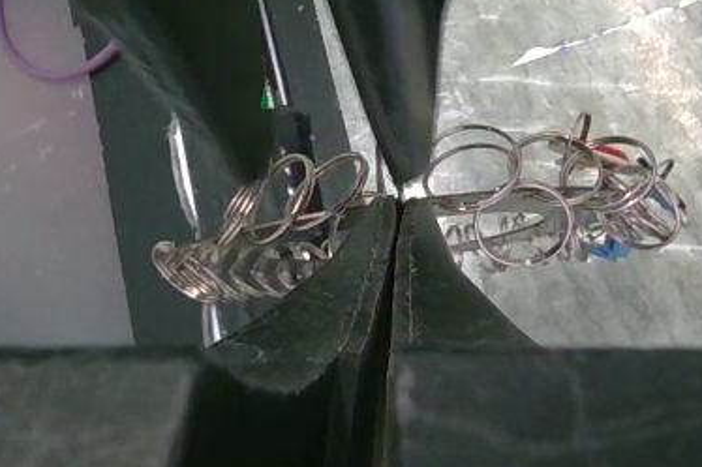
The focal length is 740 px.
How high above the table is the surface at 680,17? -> Roughly 0.0cm.
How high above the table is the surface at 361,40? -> Roughly 29.2cm.
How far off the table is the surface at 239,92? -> Roughly 26.9cm.
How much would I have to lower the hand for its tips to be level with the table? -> Roughly 24.2cm.
